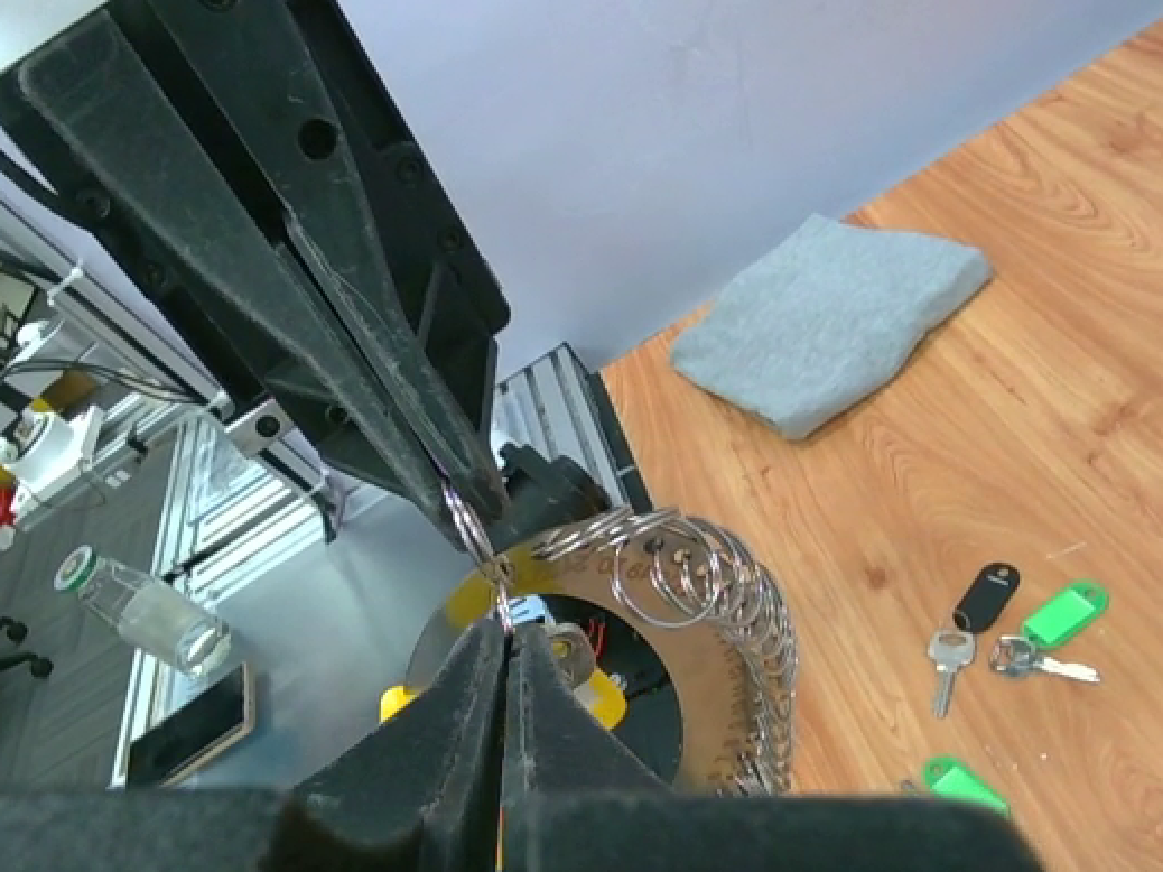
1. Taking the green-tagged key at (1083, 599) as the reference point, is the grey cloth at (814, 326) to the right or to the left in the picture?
left
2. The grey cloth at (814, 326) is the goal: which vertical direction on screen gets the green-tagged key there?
up
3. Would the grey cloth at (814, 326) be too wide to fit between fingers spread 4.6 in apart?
yes
